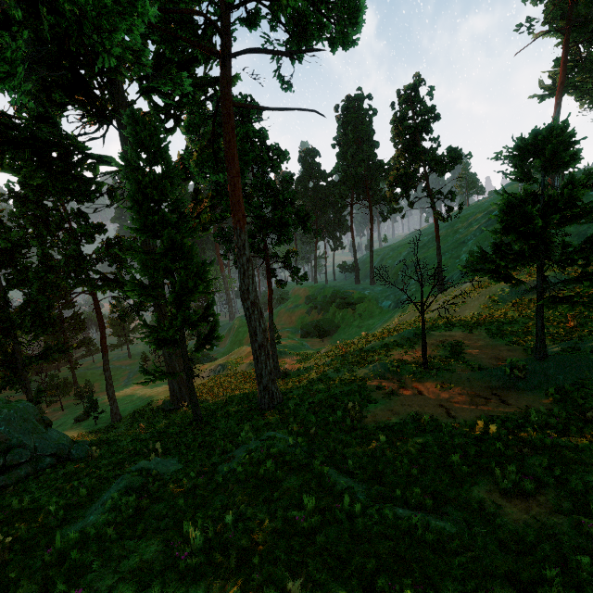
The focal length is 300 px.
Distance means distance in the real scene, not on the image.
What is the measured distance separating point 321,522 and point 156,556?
320 cm

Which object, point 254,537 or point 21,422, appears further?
point 21,422

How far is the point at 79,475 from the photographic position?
11.7m

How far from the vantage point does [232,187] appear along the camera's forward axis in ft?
47.3

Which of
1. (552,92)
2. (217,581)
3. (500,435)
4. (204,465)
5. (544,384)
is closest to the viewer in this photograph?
(217,581)

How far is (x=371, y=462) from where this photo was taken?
8492 mm

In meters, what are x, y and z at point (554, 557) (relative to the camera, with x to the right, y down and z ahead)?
(4.15, 4.20, 4.77)

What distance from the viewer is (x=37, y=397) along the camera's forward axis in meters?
26.9

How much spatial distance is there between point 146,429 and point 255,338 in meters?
13.4

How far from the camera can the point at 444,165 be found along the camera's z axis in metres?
31.0

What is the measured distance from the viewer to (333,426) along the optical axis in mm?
10711

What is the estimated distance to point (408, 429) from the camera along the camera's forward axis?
9.83 meters

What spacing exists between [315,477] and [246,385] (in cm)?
2202

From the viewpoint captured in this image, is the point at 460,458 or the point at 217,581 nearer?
the point at 217,581

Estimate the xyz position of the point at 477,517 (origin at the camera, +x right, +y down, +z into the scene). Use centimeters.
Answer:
(364, 444, 595)

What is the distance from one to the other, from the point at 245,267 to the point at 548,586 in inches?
514

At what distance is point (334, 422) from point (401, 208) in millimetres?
52863

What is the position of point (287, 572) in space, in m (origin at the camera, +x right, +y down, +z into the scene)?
(-0.13, 4.04, 4.34)

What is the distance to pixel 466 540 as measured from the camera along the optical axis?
5.01 metres

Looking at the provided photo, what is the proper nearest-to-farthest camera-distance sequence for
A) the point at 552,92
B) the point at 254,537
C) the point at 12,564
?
the point at 254,537 → the point at 12,564 → the point at 552,92

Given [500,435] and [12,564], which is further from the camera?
[500,435]

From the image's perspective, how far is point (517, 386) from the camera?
37.9 feet

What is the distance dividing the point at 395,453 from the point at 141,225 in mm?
13817
